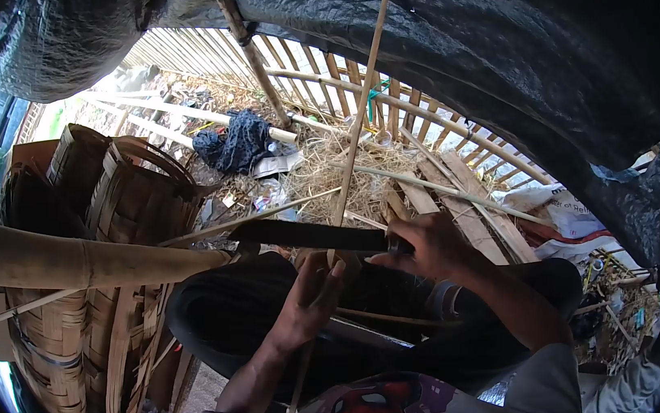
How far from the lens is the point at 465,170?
0.868 metres

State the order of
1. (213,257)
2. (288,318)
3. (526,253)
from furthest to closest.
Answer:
(526,253), (213,257), (288,318)

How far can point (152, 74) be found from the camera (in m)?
1.765

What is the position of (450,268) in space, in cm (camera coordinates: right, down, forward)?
(15.4, 7.9, 28.5)

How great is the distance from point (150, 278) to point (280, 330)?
31.7 centimetres

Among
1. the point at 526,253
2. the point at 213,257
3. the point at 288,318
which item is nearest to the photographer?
the point at 288,318

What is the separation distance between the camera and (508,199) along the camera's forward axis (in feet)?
2.899

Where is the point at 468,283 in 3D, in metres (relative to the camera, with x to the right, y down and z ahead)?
(0.180, 0.100, 0.277)

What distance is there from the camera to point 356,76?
0.848 metres

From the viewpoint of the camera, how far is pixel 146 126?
1.520 metres

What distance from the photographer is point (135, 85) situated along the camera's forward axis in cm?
180.3

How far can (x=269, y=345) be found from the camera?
26.5 cm

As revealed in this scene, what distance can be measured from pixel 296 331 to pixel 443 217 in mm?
230

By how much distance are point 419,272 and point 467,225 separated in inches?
23.57

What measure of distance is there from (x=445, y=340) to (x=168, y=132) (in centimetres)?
198.6

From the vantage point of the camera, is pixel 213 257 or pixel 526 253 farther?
pixel 526 253

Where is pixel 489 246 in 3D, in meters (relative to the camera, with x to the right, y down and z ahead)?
(0.550, 0.141, 0.728)

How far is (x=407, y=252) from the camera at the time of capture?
30.1 centimetres

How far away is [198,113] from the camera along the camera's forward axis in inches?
59.84

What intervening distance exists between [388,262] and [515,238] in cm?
71.0

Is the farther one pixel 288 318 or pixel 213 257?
pixel 213 257

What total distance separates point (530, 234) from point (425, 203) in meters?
0.599
